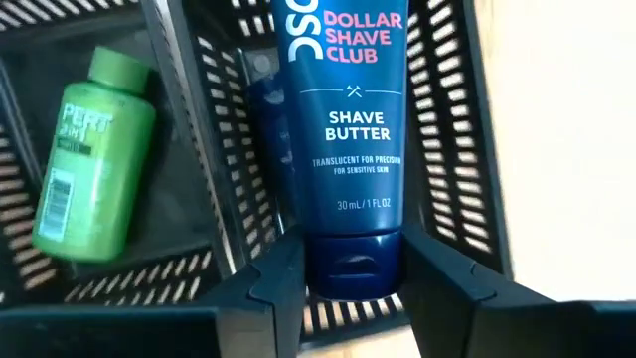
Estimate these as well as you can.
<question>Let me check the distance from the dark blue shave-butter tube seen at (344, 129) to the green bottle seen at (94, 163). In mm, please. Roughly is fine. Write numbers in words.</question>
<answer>one hundred twenty-four millimetres</answer>
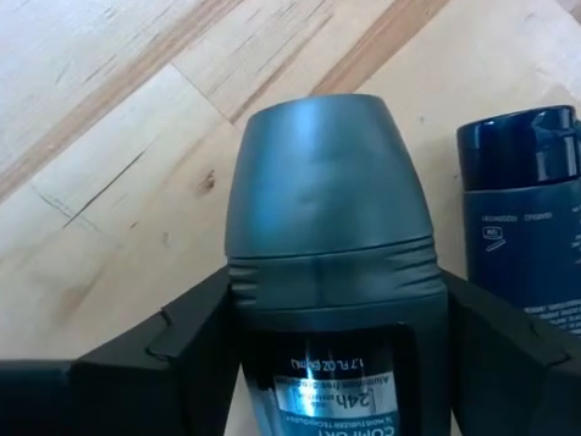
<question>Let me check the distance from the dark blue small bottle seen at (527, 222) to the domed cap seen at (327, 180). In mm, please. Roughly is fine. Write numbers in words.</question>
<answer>fifty-one millimetres</answer>
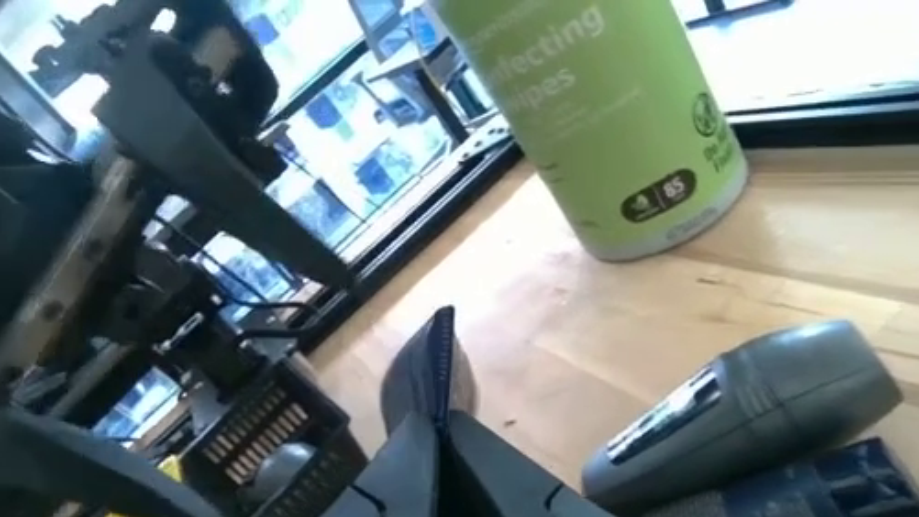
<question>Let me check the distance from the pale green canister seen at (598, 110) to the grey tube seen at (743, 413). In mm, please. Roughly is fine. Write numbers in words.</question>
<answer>one hundred seventy-nine millimetres</answer>
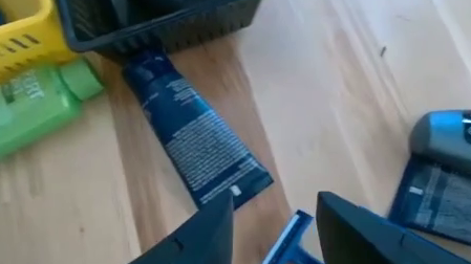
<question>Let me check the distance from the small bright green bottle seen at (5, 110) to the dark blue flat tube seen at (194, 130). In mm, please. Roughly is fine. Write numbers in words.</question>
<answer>one hundred six millimetres</answer>
